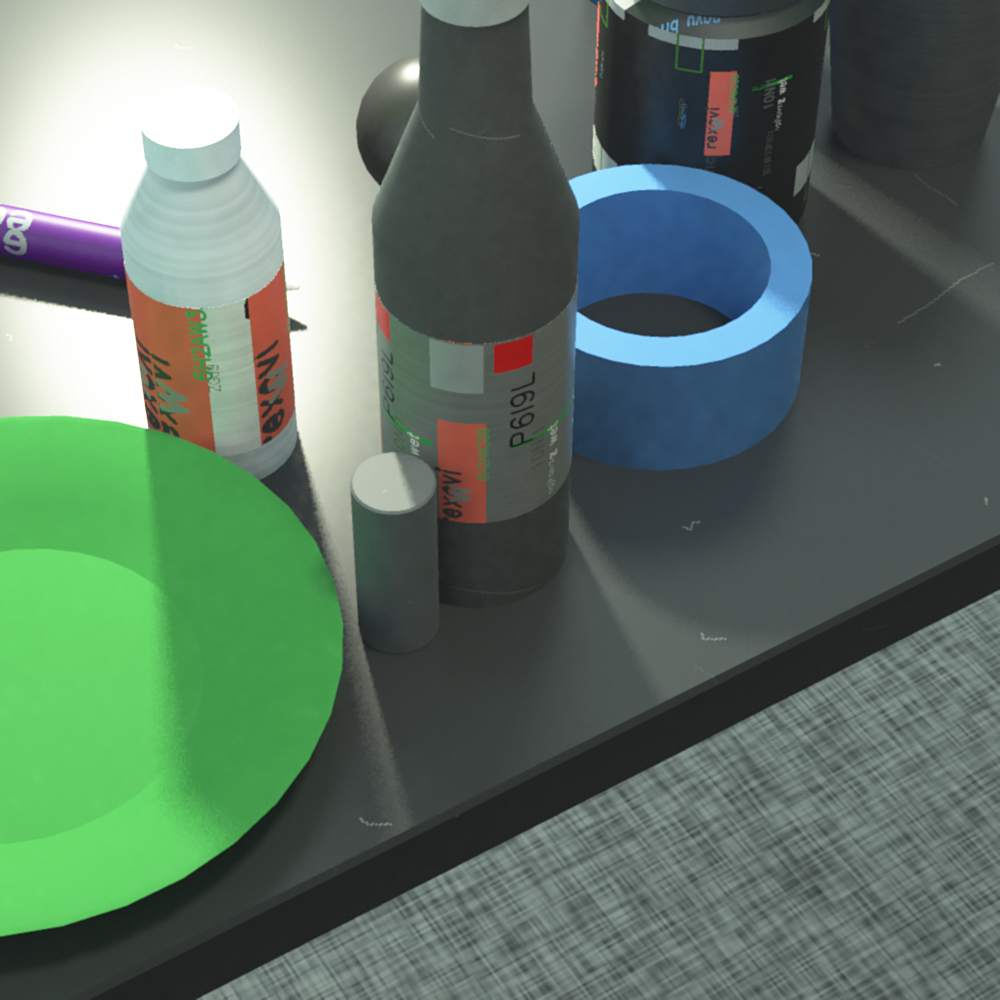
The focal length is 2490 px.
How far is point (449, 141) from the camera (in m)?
0.68
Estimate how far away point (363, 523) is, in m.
0.74
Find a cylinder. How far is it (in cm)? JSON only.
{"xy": [395, 551], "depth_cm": 74.7}
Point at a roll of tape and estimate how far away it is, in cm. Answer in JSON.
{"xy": [706, 264], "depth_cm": 88.3}
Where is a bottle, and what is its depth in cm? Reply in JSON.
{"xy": [209, 286], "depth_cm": 76.7}
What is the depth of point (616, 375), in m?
0.81
